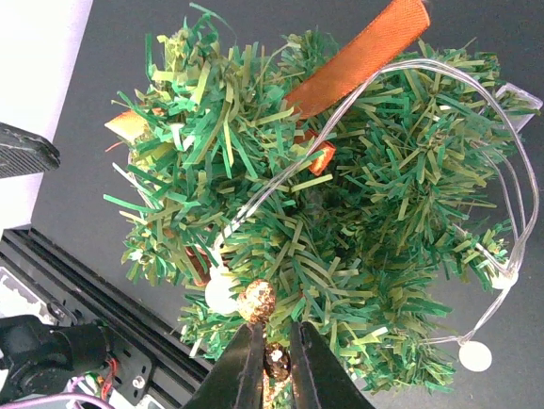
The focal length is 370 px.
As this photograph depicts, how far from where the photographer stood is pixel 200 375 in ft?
1.436

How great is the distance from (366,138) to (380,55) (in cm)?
4.1

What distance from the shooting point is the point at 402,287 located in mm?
142

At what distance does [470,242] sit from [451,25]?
260 mm

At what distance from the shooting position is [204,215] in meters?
0.115

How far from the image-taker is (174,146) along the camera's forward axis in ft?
0.355

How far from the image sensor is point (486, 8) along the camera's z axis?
1.065 feet

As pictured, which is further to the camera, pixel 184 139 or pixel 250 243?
pixel 250 243

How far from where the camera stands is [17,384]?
372 mm

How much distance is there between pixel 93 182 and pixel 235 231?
48.6cm

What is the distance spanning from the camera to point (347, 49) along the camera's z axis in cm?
12.3

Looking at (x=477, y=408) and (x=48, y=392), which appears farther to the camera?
(x=48, y=392)

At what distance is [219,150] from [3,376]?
0.403 m

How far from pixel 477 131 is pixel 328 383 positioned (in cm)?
12.4

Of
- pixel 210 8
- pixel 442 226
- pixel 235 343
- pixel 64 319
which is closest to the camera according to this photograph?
pixel 235 343

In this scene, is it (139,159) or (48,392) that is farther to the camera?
(48,392)

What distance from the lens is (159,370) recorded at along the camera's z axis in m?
0.456

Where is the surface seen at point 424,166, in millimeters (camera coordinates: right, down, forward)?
(52, -13, 127)

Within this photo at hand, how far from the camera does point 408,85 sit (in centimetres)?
14.4

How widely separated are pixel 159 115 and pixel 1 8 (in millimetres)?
631

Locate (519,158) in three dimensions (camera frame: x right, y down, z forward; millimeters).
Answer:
(203, -38, 305)

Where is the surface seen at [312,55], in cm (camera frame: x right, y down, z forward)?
(1.8, -6.7, 16.6)

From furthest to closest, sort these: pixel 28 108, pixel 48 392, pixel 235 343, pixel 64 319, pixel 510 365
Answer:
pixel 28 108 → pixel 64 319 → pixel 48 392 → pixel 510 365 → pixel 235 343
